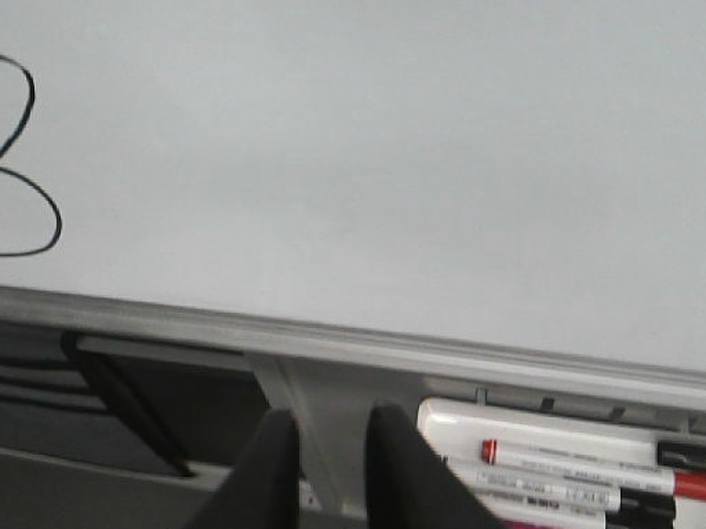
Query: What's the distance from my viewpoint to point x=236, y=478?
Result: 3.5 in.
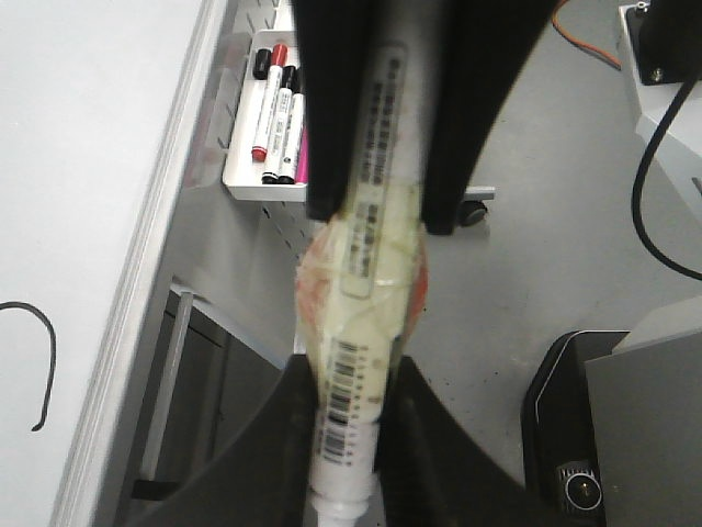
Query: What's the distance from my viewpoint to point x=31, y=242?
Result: 10.7 in.
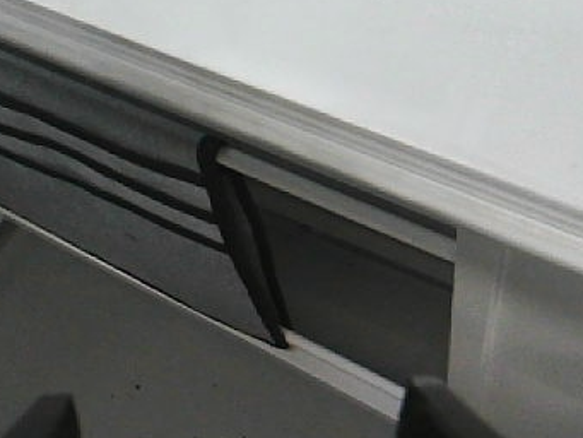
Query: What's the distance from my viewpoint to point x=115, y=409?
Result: 43.7 in.
